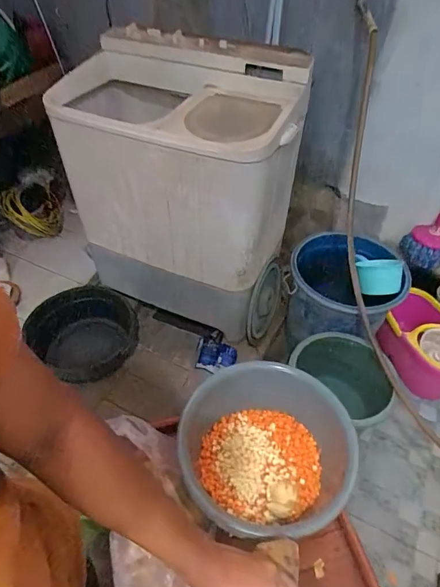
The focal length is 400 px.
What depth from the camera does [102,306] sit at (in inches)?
65.29

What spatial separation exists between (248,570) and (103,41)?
132.7 cm

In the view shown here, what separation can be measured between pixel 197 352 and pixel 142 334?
23.9 centimetres

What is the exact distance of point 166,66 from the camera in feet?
3.70

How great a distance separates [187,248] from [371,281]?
0.71m

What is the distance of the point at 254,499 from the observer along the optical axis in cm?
71.9

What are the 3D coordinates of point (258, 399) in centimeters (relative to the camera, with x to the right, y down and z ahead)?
(7.8, 21.5, 81.8)

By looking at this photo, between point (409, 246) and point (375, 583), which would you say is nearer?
point (375, 583)

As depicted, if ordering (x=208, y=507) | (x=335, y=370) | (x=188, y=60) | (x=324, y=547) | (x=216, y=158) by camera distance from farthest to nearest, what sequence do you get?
(x=335, y=370) > (x=188, y=60) > (x=216, y=158) > (x=324, y=547) > (x=208, y=507)

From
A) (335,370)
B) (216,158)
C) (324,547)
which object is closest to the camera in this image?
(324,547)

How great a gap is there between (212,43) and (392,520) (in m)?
1.52

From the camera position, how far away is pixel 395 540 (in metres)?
1.23

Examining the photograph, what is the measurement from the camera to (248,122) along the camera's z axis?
1136mm

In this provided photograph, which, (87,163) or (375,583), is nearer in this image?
(375,583)

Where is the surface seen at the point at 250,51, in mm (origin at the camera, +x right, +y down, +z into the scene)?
(80, -637, 1066)

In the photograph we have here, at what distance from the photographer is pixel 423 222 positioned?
5.498 ft

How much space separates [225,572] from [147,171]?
935mm

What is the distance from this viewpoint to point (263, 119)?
3.649 feet

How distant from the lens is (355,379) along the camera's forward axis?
1349 millimetres

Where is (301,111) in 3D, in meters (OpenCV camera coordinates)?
(0.227, -0.503, 1.121)

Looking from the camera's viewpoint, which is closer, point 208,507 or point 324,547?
point 208,507

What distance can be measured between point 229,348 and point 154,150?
0.79m

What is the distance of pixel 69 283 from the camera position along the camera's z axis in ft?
6.38
